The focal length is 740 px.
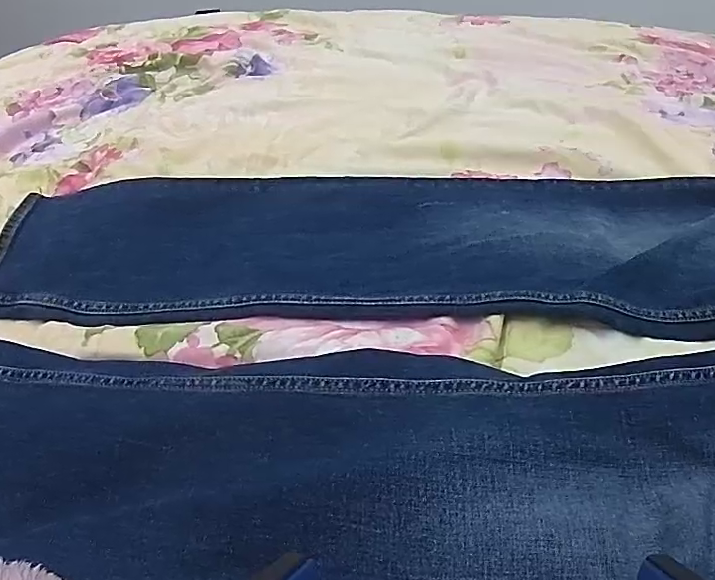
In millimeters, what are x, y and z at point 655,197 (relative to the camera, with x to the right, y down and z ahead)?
(242, -81, 574)

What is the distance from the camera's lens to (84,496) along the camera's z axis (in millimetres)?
350

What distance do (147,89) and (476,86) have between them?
39.4cm

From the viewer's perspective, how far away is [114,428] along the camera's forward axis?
377 millimetres

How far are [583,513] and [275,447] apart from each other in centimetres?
15.6

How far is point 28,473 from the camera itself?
357mm

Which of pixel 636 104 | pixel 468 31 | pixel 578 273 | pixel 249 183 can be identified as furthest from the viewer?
pixel 468 31

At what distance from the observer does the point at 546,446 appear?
358 mm

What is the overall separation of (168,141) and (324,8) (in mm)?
1727

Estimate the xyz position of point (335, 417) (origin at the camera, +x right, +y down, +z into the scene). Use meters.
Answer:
(-0.012, 0.065, 0.377)

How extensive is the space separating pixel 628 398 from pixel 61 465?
0.308 metres

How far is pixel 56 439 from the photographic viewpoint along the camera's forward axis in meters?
0.372

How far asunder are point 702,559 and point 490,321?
20.3cm

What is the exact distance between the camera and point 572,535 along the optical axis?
318 mm

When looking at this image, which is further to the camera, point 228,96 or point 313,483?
point 228,96

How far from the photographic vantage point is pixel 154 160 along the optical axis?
64.9 cm

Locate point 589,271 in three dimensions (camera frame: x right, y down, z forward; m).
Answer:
(0.158, -0.015, 0.492)

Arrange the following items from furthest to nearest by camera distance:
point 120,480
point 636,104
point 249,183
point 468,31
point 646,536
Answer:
point 468,31
point 636,104
point 249,183
point 120,480
point 646,536

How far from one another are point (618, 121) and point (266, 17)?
625 millimetres

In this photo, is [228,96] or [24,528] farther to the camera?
[228,96]

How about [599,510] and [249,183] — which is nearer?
[599,510]

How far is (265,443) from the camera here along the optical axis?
1.213ft

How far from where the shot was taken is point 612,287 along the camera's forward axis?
0.472 metres
